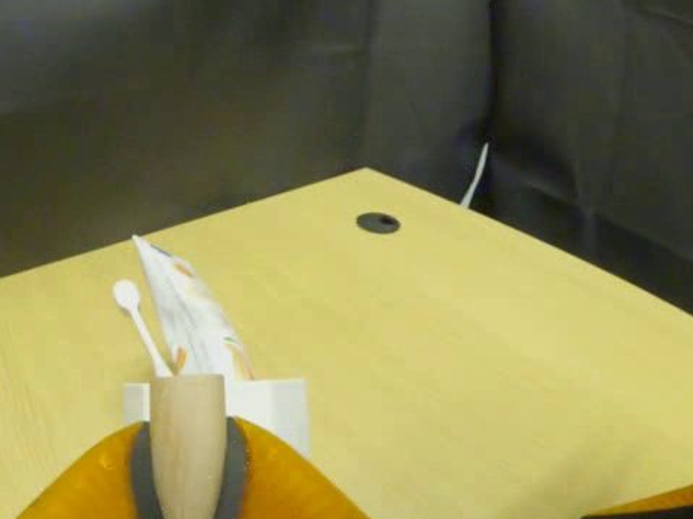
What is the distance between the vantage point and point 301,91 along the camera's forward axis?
2.137ft

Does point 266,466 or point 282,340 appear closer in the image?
point 266,466

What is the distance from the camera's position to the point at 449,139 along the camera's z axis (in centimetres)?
96.0

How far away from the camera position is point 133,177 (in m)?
0.532

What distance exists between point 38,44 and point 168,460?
0.513 meters

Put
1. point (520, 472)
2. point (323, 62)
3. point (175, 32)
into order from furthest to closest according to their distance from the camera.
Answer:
point (323, 62), point (175, 32), point (520, 472)

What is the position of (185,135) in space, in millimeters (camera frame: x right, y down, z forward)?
(-203, -186, 557)

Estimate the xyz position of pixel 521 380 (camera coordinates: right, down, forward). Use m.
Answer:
(0.178, 0.129, 0.415)

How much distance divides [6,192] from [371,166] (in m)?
0.606

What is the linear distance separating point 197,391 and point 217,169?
1.816 ft

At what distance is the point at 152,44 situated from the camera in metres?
0.462

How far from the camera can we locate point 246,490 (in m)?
0.096

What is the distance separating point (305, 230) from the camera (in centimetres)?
62.4

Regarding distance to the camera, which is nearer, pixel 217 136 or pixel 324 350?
pixel 324 350

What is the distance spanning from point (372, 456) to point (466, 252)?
348 mm

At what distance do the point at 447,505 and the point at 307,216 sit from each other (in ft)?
1.572

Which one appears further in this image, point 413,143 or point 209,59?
point 413,143

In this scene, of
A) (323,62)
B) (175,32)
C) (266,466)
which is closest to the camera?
(266,466)

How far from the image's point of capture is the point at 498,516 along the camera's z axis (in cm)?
29.0

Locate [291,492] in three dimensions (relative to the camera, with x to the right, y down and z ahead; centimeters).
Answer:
(-0.8, 6.2, 9.7)

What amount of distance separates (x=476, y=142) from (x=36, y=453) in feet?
3.468

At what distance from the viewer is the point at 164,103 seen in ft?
1.678

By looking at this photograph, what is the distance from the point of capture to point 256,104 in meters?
0.609
